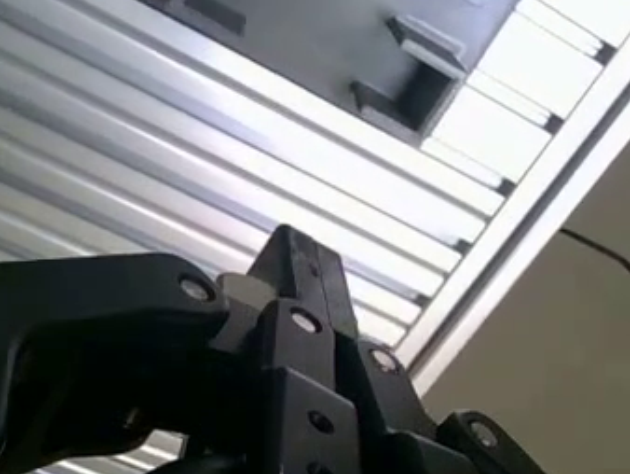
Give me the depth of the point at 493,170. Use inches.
15.6 inches
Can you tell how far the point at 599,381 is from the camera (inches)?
60.6 inches
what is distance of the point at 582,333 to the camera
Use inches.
58.2 inches
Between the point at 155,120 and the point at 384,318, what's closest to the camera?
The point at 155,120
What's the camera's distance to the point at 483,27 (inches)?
14.0 inches
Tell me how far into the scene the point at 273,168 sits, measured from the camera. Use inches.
15.3 inches
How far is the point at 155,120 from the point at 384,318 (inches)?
6.8 inches
